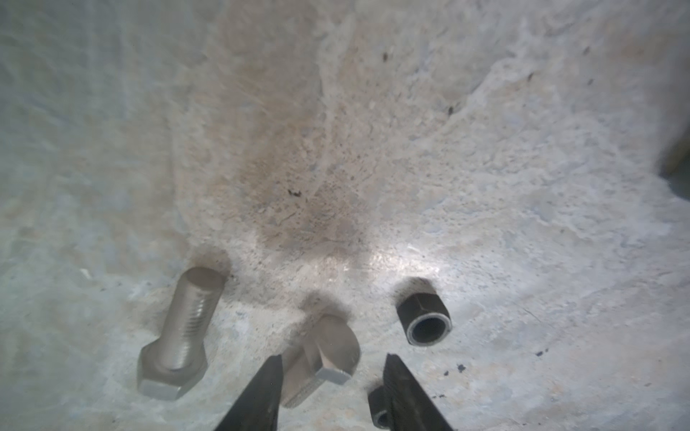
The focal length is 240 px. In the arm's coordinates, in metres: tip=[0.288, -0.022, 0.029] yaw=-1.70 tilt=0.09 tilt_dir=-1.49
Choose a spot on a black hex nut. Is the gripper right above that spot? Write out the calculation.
Black hex nut: pixel (423, 317)
Going straight down, the gripper lands at: (326, 319)
Error right in the picture: about 0.041 m
Error up in the picture: about 0.011 m
Picture right, in the arm's axes = (cos(yaw), sin(yaw)) = (cos(-1.70), sin(-1.70)) = (-0.129, -0.992)
Picture up, in the arm's axes = (-sin(yaw), cos(yaw)) = (0.992, -0.129)
Move = error right * picture right + error up * picture up = 0.041 * (-0.129, -0.992) + 0.011 * (0.992, -0.129) = (0.006, -0.042) m
Target = tip + move = (0.288, -0.022) + (0.006, -0.042) = (0.294, -0.064) m
Distance to move = sqrt(0.006^2 + (-0.042)^2) = 0.042 m
Lined up (within 0.02 m)? 0.042 >= 0.02, so no
